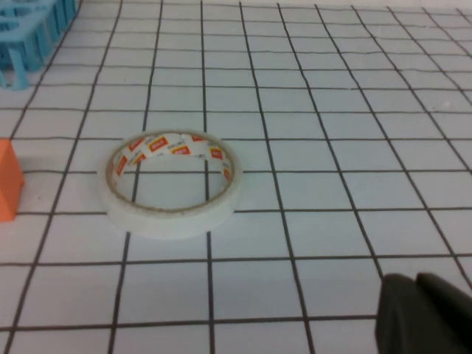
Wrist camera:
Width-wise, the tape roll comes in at 0.09 m.
